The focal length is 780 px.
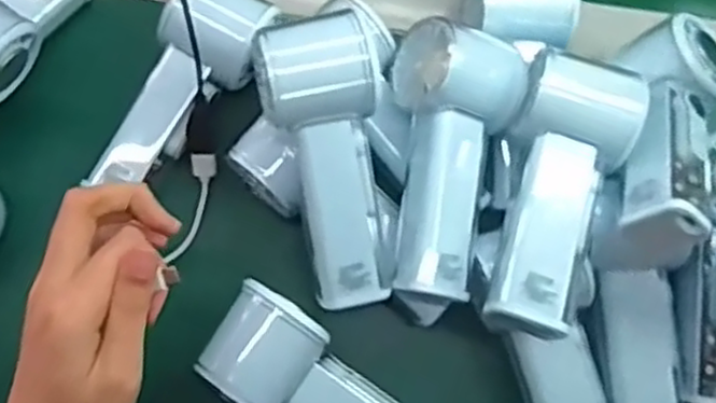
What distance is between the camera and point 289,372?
1.410 ft

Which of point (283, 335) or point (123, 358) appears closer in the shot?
point (123, 358)

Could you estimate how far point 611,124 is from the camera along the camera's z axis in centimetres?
42.7

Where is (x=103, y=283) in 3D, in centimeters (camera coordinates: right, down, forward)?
(-10.7, 3.4, 32.3)

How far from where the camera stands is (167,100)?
46.3cm

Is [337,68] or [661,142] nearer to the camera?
[337,68]

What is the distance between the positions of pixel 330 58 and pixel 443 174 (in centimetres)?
9.3

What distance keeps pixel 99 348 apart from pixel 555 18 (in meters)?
0.322

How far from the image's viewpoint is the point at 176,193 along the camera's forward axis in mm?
467

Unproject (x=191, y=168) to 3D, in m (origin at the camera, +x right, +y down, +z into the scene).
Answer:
(-0.102, -0.020, 0.465)

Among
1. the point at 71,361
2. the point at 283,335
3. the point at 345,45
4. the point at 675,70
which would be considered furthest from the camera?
the point at 675,70

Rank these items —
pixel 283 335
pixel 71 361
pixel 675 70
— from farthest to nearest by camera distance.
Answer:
pixel 675 70 > pixel 283 335 > pixel 71 361

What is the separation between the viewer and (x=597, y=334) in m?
0.474

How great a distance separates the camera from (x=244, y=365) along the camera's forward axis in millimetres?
425

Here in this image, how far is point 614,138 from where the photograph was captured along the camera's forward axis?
0.430 meters

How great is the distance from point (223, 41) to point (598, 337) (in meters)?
0.274

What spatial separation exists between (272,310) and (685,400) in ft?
0.770

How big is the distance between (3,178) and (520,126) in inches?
12.78

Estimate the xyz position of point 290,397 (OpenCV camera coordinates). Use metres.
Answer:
(-0.038, 0.103, 0.432)

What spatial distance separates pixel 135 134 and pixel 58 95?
0.275ft

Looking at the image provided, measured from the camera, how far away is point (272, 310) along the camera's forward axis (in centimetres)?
42.6

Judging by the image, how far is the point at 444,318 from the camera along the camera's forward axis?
480 millimetres

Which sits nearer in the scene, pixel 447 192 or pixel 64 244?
pixel 64 244
